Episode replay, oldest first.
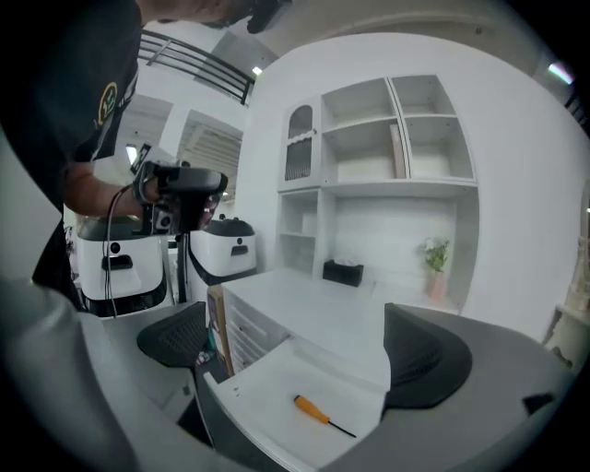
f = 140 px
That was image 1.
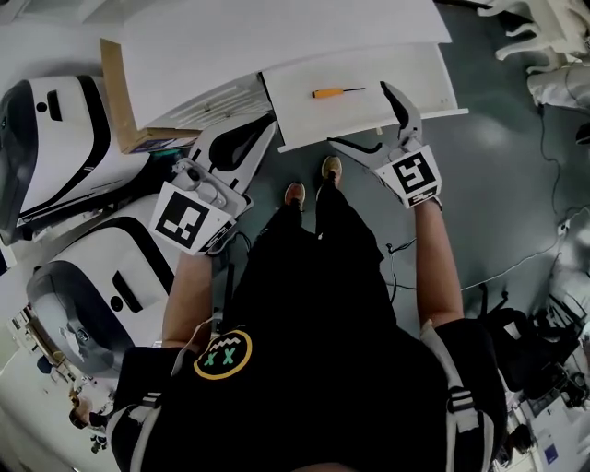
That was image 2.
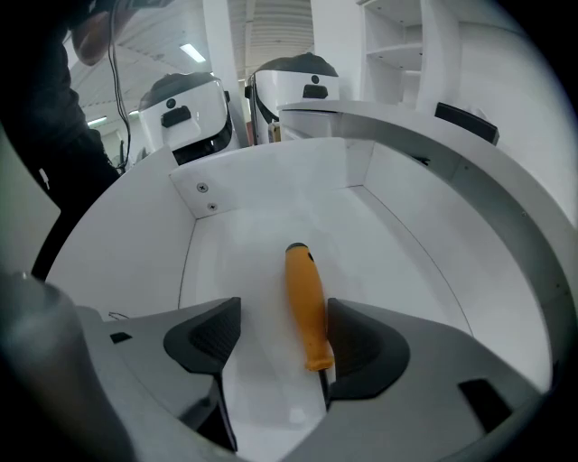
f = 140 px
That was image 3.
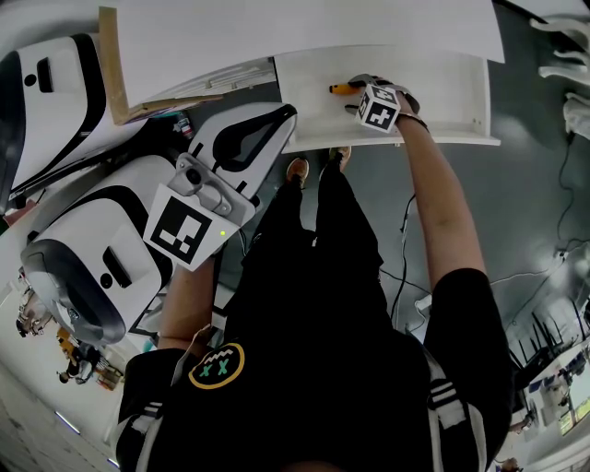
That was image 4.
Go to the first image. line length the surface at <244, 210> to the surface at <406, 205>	1469 millimetres
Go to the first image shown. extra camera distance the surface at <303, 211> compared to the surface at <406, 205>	408 millimetres
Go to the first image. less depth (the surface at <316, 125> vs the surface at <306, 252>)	the surface at <316, 125>
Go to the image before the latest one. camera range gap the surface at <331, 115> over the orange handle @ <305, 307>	64 millimetres
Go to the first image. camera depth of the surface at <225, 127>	1481 millimetres
